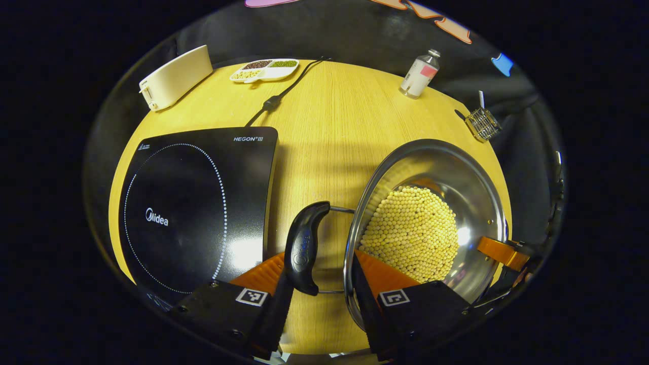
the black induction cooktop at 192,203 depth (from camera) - 0.117 meters.
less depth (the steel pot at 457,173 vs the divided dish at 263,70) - The steel pot.
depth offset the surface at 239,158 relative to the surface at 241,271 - 0.035 meters.
